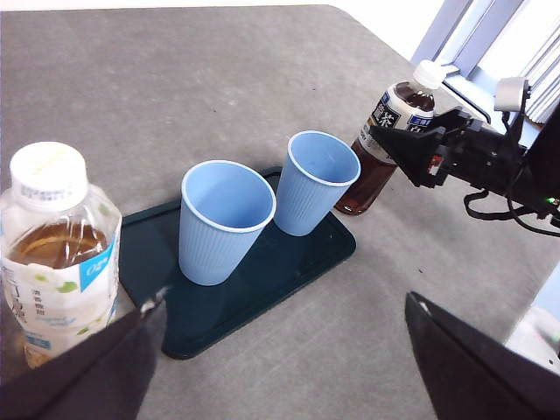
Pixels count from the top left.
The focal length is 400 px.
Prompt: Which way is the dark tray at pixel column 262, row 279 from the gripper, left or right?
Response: Left

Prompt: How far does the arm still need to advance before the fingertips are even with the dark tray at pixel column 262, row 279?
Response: Around 27.1 centimetres

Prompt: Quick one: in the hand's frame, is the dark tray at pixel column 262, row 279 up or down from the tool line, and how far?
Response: 14.9 centimetres down

